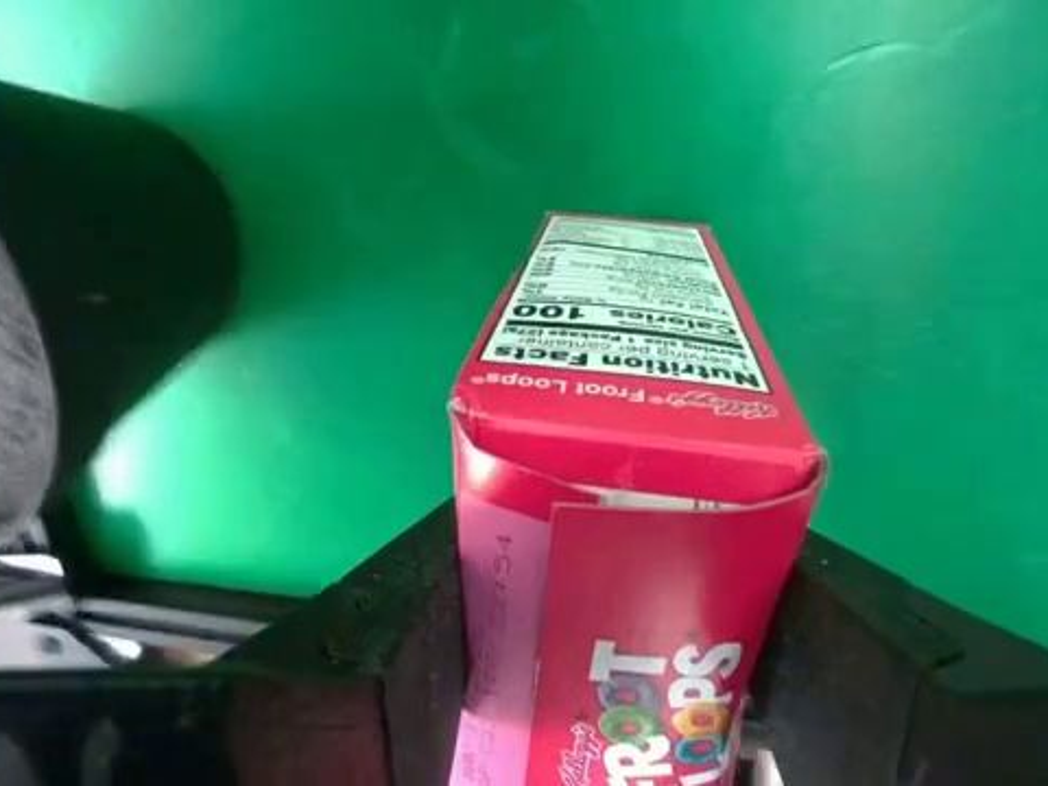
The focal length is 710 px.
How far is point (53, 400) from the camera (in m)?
0.15
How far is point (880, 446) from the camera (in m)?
0.22
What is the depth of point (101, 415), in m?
0.17
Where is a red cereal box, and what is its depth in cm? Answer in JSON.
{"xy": [629, 415], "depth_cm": 7.4}
